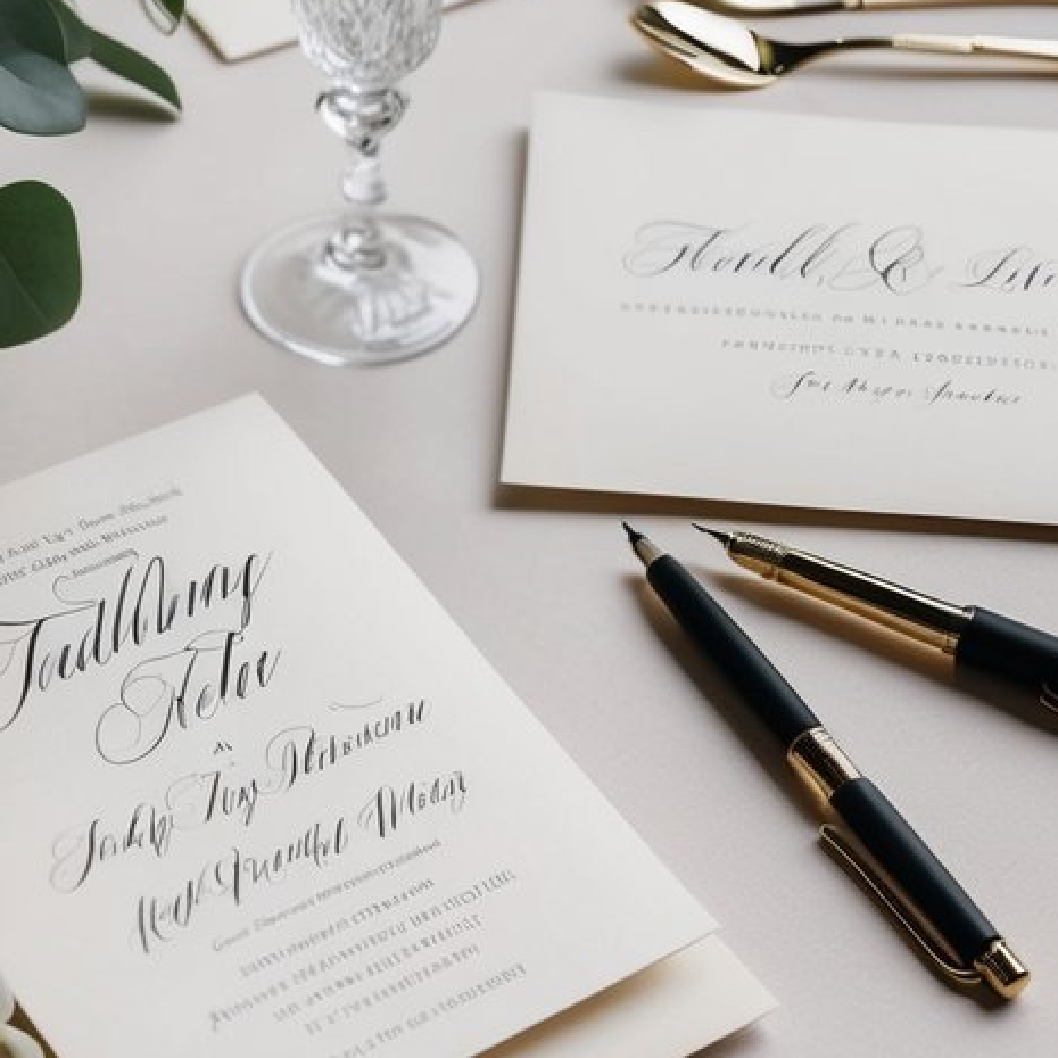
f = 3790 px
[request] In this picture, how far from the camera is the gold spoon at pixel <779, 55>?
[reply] approximately 887mm
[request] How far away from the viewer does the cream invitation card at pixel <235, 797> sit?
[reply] approximately 723mm
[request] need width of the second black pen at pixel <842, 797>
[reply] approximately 10mm
